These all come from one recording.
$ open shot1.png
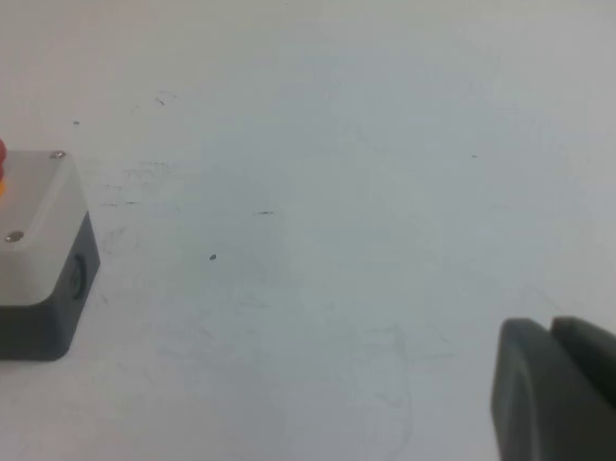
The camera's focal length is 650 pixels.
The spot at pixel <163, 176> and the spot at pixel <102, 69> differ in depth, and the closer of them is the spot at pixel <163, 176>.
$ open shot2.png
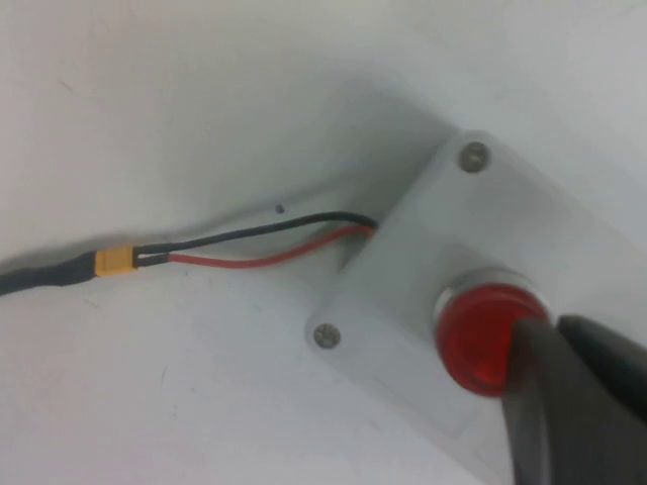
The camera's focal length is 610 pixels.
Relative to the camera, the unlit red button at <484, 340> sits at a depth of 142 mm.
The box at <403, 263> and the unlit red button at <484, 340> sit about 29 mm from each other.
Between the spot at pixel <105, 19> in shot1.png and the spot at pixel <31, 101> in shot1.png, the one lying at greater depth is the spot at pixel <105, 19> in shot1.png.
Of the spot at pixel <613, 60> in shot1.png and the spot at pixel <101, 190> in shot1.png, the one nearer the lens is the spot at pixel <101, 190> in shot1.png.
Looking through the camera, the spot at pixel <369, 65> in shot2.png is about 218 mm away.
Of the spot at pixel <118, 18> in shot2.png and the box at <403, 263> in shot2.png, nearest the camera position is the box at <403, 263> in shot2.png.
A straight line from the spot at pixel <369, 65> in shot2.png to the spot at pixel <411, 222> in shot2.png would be 86 mm long.
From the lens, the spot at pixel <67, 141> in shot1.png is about 434 mm away.
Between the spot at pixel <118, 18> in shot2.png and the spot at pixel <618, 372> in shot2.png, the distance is 215 mm.
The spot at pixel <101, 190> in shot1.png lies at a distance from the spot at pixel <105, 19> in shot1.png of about 278 mm.
